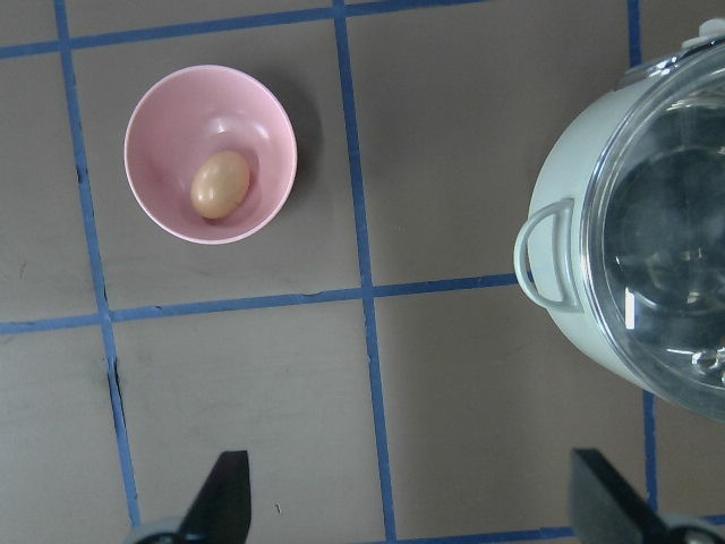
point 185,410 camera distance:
483 millimeters
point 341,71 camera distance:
445 millimeters
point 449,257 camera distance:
458 millimeters
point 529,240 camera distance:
401 millimeters
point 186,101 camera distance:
423 millimeters
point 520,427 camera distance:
472 millimeters
